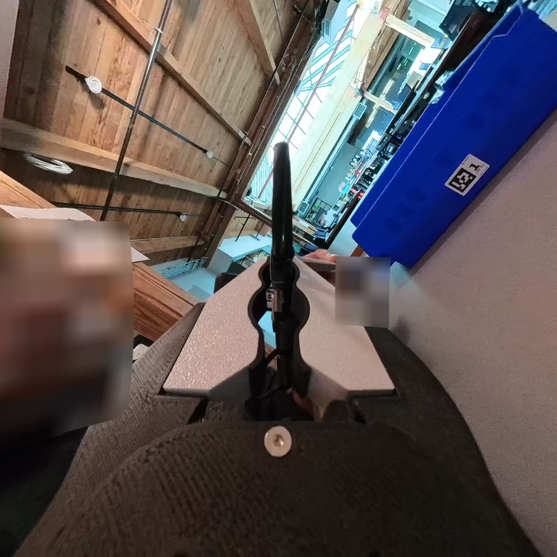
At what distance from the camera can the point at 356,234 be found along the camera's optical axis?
34.6cm

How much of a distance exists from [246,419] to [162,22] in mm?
3119

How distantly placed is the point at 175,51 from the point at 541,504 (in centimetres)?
404.9

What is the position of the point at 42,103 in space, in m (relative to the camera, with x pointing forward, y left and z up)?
(1.971, 1.991, 1.479)

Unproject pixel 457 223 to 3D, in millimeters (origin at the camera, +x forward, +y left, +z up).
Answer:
(303, -233, 71)

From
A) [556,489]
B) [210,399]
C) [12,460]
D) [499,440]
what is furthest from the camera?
[12,460]

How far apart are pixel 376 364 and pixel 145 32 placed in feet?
10.716

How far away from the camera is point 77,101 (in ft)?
7.179

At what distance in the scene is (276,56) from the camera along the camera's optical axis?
4600mm

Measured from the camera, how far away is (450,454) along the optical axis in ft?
0.168

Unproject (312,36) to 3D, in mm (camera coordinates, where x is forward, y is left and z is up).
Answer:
(4441, -642, 4589)

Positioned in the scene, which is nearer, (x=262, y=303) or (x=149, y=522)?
(x=149, y=522)

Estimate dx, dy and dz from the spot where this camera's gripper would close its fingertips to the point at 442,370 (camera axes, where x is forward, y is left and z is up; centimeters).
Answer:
(3.9, -13.5, -9.0)

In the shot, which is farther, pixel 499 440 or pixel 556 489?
pixel 499 440

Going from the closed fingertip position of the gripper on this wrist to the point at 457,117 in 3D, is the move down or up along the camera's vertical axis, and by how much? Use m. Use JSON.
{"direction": "up", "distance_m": 0.172}

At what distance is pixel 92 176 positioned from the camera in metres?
2.664

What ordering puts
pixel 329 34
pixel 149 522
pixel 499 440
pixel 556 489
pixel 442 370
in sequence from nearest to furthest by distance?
1. pixel 149 522
2. pixel 556 489
3. pixel 499 440
4. pixel 442 370
5. pixel 329 34

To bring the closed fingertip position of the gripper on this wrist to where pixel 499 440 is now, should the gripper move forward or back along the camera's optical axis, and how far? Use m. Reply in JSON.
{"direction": "back", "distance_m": 0.024}

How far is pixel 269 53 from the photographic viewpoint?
3854 mm

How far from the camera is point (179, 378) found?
0.066 metres

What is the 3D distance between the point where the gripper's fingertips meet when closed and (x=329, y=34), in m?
5.994

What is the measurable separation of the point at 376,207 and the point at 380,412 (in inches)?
12.49

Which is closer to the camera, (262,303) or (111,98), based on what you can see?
(262,303)

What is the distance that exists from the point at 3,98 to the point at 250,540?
1.784 metres

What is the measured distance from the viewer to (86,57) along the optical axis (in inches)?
81.17

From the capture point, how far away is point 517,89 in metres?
0.254

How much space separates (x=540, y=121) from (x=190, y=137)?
4.402 meters
